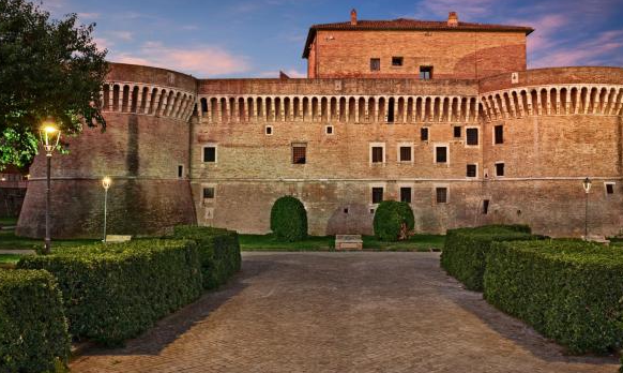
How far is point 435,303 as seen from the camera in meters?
12.3

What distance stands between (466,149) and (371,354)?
97.5 feet

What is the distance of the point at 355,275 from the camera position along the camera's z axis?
17.2 m

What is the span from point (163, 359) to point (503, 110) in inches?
1254

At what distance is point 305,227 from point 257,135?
28.6 ft

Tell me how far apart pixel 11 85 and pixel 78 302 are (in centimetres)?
808

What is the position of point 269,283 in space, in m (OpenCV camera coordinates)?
(-1.40, 3.25, 15.55)

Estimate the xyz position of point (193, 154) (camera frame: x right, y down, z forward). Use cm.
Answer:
(-902, -241, 3585)

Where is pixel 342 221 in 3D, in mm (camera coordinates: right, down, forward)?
(2328, 2628, 34818)

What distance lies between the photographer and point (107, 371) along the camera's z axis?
7393mm

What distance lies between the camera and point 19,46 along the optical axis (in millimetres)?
12862

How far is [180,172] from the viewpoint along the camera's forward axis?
34.6m

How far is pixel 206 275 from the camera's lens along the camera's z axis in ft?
46.9

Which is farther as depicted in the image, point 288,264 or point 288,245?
point 288,245

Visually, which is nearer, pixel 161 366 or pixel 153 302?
pixel 161 366

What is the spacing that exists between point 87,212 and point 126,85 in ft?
28.7

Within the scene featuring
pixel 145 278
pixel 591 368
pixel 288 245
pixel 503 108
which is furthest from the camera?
pixel 503 108

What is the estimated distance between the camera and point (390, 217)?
3047cm

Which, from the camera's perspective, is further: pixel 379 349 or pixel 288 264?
pixel 288 264

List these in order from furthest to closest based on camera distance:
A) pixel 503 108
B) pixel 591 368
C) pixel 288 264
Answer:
1. pixel 503 108
2. pixel 288 264
3. pixel 591 368

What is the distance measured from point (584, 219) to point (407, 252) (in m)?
14.7

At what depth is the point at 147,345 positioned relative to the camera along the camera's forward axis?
881 cm

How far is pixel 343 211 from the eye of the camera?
34821 mm
